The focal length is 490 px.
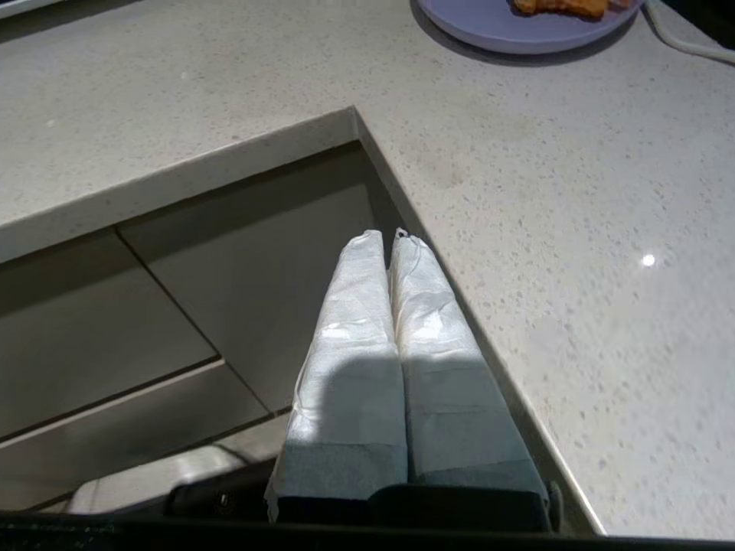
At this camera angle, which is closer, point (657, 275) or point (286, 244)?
point (657, 275)

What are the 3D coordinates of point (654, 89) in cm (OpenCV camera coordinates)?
(19.9, -13.0, 35.9)

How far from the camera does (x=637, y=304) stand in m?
0.29

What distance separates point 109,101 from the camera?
409 mm

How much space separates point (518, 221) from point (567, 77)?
0.429 ft

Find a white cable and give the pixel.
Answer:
[726, 53]

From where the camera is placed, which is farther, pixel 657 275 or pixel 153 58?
pixel 153 58

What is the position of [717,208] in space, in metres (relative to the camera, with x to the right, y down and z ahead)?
(0.212, -0.041, 0.315)

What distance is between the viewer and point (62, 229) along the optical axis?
0.36 m

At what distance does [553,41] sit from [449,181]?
147mm

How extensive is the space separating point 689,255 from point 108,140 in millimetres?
417

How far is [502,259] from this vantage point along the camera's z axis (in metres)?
0.31

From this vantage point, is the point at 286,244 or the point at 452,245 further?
the point at 286,244

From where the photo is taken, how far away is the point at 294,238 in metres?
0.47

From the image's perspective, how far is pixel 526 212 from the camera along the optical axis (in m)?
0.32

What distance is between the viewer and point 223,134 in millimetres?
373

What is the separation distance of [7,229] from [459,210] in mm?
332

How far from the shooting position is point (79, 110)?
408 mm
